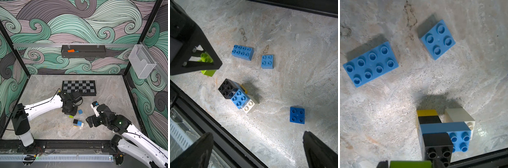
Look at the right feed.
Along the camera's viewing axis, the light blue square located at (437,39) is 16.2 centimeters out.
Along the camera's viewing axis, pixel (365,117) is 19.5 centimeters out.
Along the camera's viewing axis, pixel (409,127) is 21.4 centimeters out.
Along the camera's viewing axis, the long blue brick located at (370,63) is 15.6 centimeters out.
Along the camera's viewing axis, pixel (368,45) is 16.7 centimeters out.
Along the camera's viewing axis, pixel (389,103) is 19.5 centimeters out.
